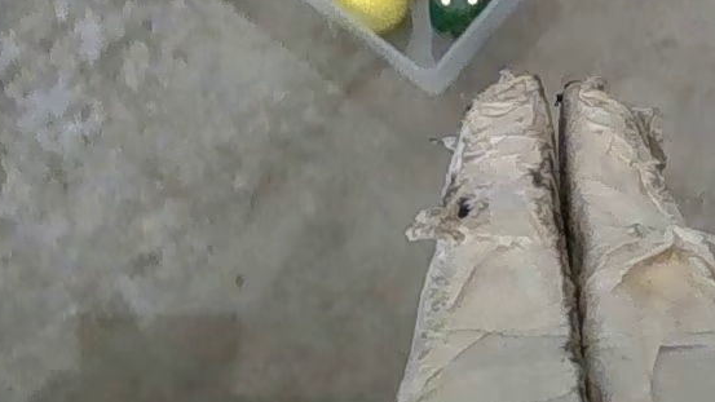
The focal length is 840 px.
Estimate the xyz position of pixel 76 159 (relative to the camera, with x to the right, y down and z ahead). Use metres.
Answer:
(-0.231, -0.036, 0.734)

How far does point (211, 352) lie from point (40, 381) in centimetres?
13.5

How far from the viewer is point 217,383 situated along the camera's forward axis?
0.665 meters

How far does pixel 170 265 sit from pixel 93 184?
9.9cm

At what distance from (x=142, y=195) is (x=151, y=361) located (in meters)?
0.134

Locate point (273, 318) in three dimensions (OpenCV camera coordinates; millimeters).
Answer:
(-63, 91, 669)

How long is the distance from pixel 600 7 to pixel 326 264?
1.032 feet

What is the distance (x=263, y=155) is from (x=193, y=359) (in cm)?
17.0

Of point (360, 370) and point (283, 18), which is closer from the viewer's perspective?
point (360, 370)

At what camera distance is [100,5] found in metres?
0.768

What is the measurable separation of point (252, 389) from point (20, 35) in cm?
38.0

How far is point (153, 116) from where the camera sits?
732mm

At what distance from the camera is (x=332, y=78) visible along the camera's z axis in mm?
709

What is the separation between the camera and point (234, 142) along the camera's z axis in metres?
0.712

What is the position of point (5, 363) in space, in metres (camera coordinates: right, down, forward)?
(-0.271, 0.126, 0.702)

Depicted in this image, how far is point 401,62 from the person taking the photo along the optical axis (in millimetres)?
655

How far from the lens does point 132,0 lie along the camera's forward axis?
2.505 feet

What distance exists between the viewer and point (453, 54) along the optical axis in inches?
25.17

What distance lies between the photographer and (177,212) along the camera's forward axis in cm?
70.6
